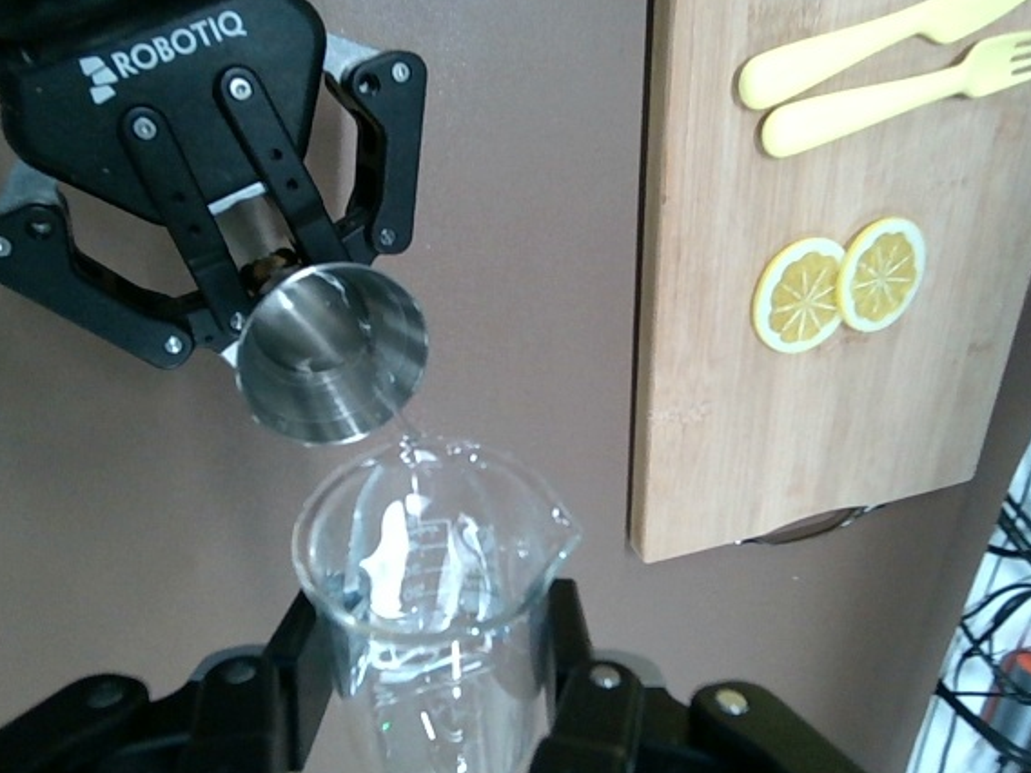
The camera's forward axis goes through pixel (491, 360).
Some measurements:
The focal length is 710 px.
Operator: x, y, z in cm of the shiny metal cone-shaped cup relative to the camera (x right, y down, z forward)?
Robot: (-3.3, 0.0, 14.9)
